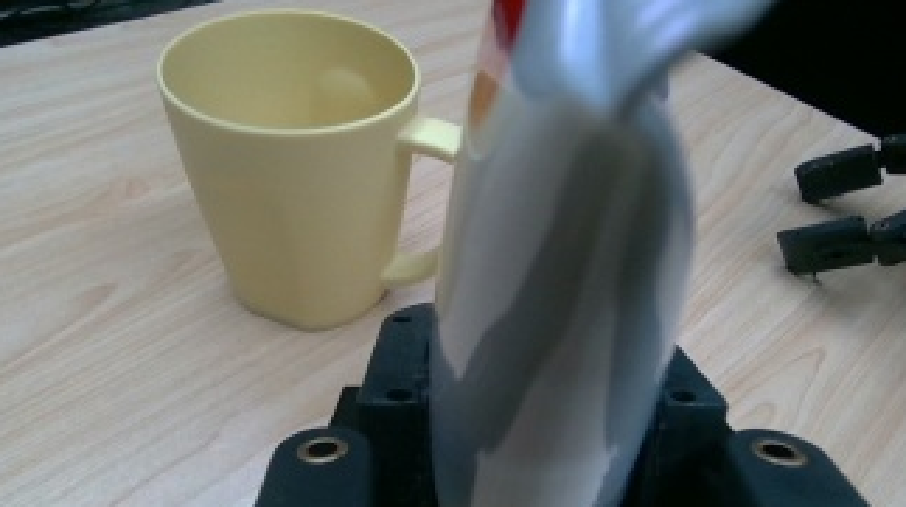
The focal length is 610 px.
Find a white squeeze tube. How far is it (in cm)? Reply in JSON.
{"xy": [565, 270], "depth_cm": 5.7}
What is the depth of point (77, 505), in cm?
20.1
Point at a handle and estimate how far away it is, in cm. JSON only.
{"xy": [430, 138], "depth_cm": 20.2}
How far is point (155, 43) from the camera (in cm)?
40.3
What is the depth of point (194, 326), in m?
0.26
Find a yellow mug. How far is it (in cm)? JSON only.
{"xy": [287, 85], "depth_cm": 24.8}
